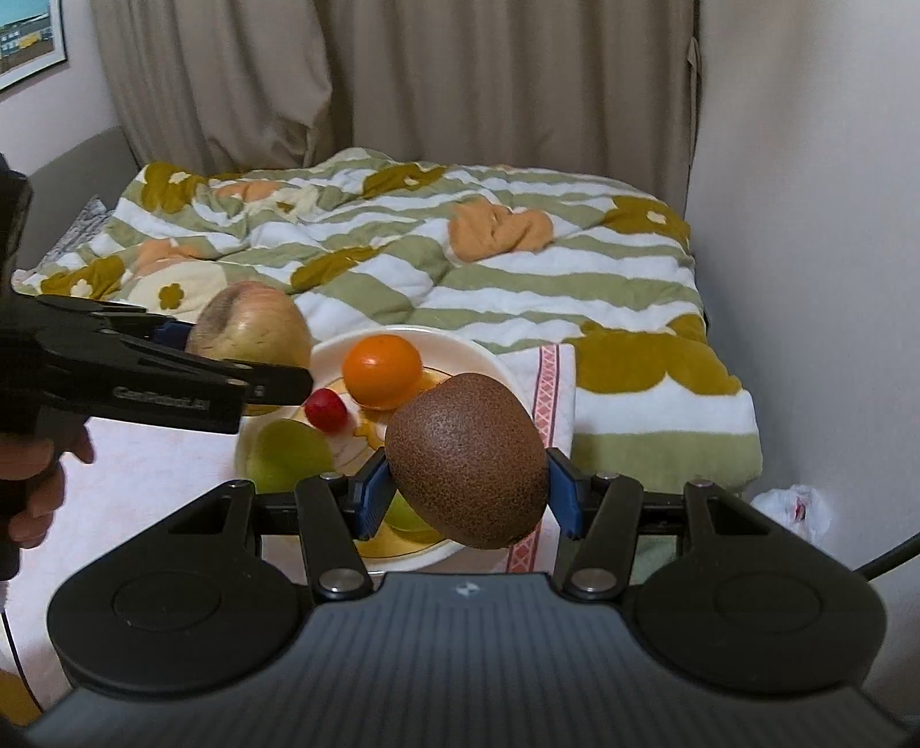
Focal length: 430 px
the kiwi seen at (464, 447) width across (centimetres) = 4.5
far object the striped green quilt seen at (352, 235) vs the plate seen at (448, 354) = striped green quilt
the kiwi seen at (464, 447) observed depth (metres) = 0.116
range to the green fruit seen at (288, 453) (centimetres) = 23.9
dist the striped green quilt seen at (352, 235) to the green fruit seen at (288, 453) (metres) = 0.751
